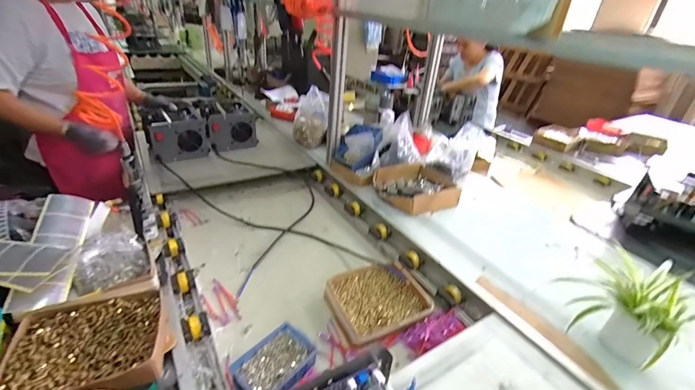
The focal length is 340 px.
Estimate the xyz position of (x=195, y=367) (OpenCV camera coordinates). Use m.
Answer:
(-0.287, 0.328, 0.641)

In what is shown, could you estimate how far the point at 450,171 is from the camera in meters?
1.347

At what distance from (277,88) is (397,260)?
1.512m

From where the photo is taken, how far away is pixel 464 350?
66.8 cm

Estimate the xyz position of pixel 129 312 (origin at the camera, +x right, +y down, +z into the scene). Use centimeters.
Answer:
(-41.3, 22.2, 64.1)

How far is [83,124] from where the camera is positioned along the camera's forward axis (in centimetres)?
104.6

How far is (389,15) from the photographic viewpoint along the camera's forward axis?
84.5cm

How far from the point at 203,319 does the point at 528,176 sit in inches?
57.14

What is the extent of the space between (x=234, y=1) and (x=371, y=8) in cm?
139.9

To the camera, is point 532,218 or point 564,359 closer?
point 564,359

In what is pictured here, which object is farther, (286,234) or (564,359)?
(286,234)

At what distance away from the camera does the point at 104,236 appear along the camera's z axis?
72.3 cm

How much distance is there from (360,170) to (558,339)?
31.12 inches

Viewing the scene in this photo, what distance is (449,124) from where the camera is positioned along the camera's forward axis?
1.994 m

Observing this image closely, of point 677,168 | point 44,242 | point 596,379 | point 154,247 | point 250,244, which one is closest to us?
point 596,379

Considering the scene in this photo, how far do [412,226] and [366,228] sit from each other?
148 millimetres

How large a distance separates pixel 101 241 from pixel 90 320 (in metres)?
0.173

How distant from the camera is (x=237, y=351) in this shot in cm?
72.3

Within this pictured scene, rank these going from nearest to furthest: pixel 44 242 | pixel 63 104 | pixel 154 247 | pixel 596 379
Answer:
pixel 596 379
pixel 44 242
pixel 154 247
pixel 63 104

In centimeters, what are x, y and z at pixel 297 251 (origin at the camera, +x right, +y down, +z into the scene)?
(-14.8, 16.8, 100.9)

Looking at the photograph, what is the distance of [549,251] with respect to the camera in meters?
0.976

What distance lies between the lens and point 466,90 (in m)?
1.930
